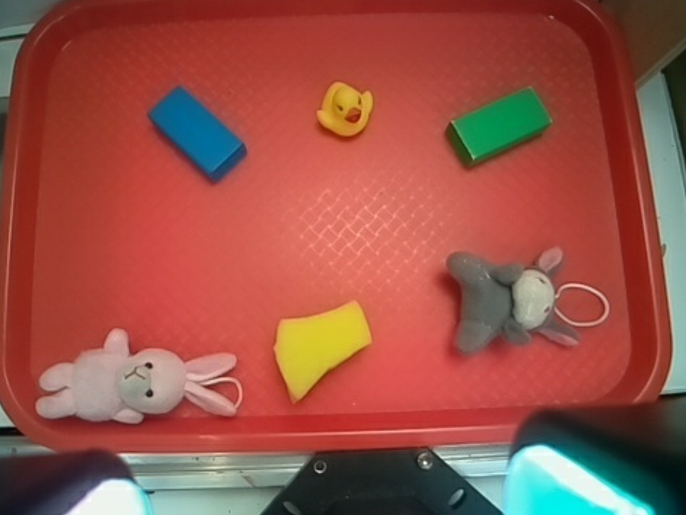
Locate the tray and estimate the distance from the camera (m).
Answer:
[84, 238], 0.294 m
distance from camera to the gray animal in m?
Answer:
approximately 0.276 m
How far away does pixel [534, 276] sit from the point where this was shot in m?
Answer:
approximately 0.274 m
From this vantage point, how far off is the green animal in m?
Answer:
No green animal in view, so I can't say.
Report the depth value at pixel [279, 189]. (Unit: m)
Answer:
approximately 0.302 m
